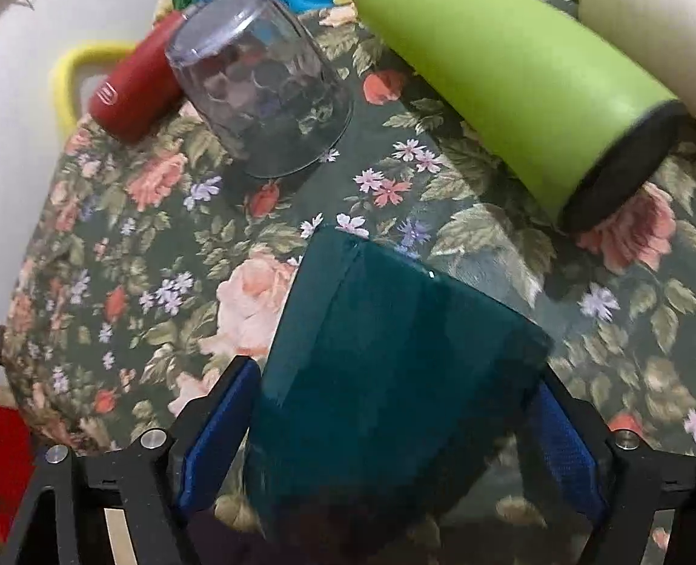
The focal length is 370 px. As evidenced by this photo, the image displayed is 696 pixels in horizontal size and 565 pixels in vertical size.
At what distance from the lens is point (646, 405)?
0.096 metres

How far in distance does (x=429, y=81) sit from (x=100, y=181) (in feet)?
0.911

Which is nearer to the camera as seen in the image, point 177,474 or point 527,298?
point 177,474

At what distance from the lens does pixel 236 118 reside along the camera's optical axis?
0.483ft

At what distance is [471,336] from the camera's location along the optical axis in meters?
0.081

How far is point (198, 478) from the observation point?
0.220 ft

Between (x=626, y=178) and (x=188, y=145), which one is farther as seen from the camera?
(x=188, y=145)

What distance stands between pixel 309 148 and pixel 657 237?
0.526ft

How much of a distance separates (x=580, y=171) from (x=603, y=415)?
0.084 metres

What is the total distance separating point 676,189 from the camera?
110 mm

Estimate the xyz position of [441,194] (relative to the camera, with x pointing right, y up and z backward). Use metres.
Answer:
(0.038, 0.036, -0.148)

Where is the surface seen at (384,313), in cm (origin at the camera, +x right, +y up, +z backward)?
(0.8, -0.7, -8.1)

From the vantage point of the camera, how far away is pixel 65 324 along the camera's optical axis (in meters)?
0.224

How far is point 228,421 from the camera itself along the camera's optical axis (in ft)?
0.289

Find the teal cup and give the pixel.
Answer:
[391, 379]

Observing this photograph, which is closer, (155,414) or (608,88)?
(608,88)

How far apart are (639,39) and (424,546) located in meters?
0.221

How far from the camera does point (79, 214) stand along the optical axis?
0.322 m
